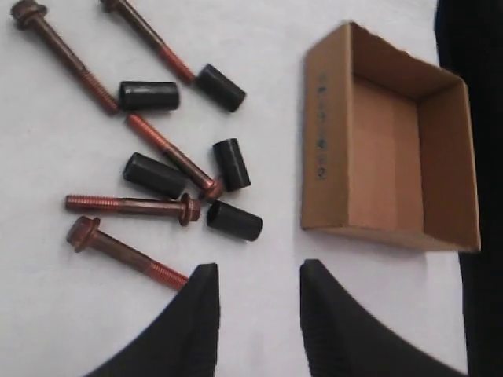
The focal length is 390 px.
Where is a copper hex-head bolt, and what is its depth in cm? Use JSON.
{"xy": [212, 188], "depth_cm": 22.9}
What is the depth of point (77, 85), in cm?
20.8
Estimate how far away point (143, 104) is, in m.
0.22
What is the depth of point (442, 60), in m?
0.39
